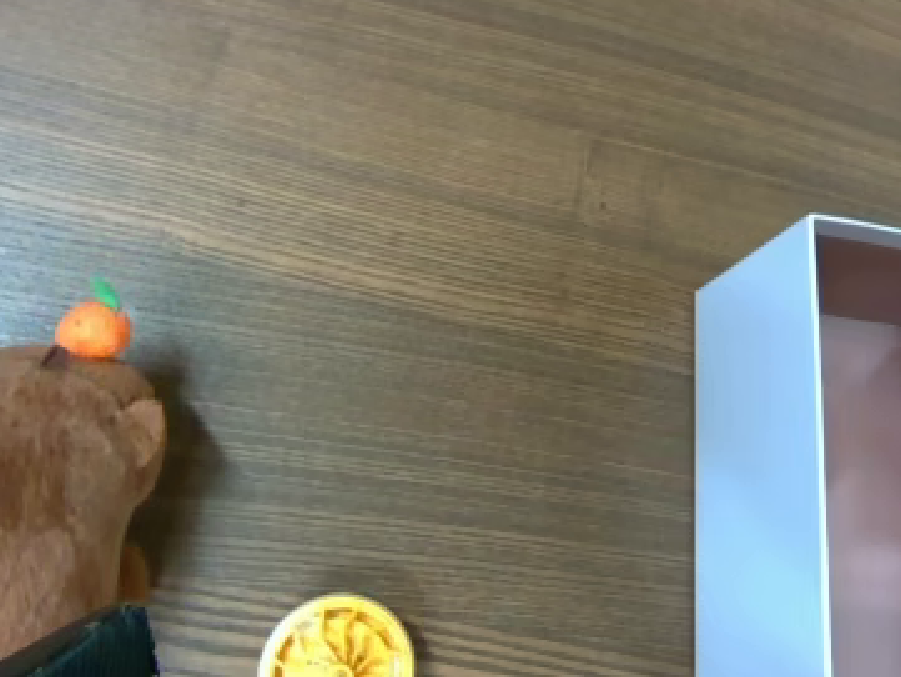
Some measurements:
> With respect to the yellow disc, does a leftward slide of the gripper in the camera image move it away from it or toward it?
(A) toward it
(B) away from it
A
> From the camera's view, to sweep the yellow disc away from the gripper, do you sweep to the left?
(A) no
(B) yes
B
